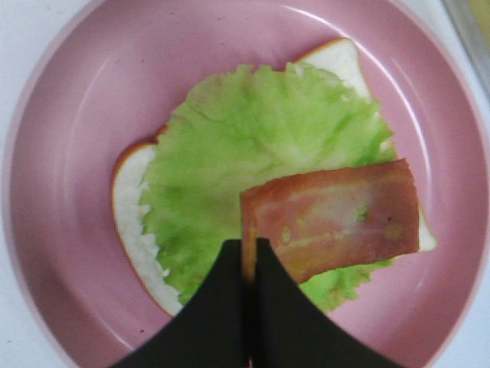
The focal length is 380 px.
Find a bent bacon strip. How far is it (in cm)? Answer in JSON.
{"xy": [327, 220], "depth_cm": 14.8}
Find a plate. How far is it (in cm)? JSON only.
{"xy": [111, 84], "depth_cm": 16.9}
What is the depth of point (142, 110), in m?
0.174
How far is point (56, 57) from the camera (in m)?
0.147
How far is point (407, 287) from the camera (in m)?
0.193
